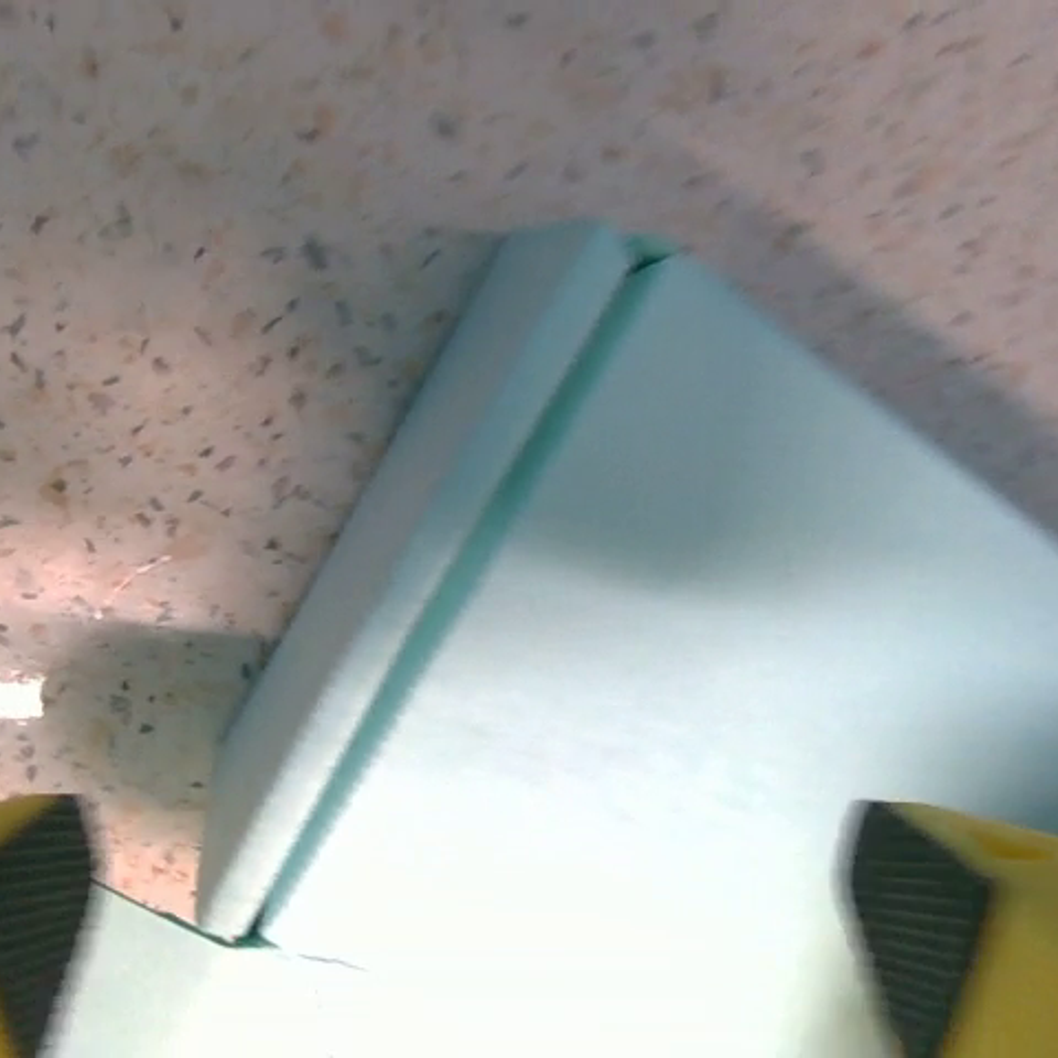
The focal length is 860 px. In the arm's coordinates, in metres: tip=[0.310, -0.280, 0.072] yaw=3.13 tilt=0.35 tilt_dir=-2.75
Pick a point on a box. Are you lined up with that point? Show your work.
Box: pixel (702, 664)
Going straight down, the gripper lands at: (417, 736)
Offset right in the picture ≈ 0.040 m
Offset up in the picture ≈ 0.005 m
Picture right, in the arm's axes = (cos(yaw), sin(yaw)) = (cos(3.13), sin(3.13)) = (-1.000, 0.012)
Picture up, in the arm's axes = (-sin(yaw), cos(yaw)) = (-0.012, -1.000)
Move = offset right · picture right + offset up · picture up = 0.040 · (-1.000, 0.012) + 0.005 · (-0.012, -1.000) = (-0.040, -0.005) m
New position = tip + move = (0.310, -0.280) + (-0.040, -0.005) = (0.270, -0.285) m
Distance to move = √((-0.040)² + (-0.005)²) = 0.040 m
Lined up (within 0.02 m)? 0.040 ≥ 0.02, so no
